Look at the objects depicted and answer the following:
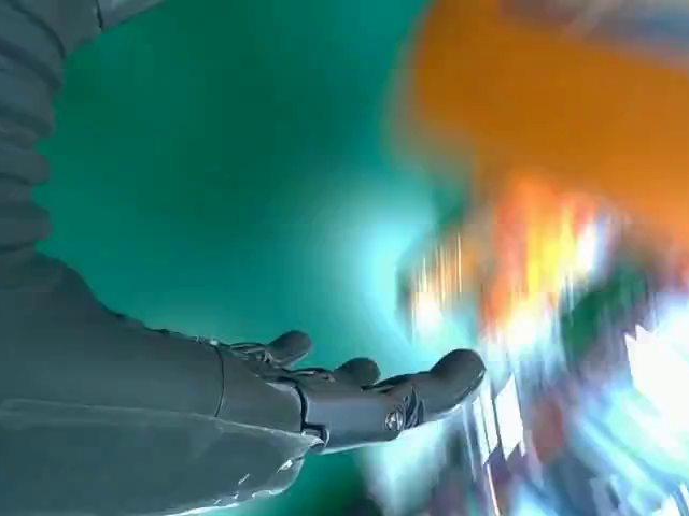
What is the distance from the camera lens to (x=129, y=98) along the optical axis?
19.7cm

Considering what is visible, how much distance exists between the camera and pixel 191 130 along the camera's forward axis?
0.22 metres

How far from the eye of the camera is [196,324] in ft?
1.03

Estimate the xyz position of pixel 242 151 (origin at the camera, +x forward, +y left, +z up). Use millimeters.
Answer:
(247, 53, 56)

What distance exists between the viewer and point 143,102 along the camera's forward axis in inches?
7.94

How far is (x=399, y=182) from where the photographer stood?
356 mm

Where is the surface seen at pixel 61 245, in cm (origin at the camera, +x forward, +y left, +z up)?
(21.6, 12.8, 0.6)

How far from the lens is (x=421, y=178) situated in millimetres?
372

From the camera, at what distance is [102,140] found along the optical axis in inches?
7.84

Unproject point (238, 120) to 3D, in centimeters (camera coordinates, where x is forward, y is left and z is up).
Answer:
(23.5, 5.3, 6.9)

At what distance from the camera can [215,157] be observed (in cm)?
23.9

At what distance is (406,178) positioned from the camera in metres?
0.36
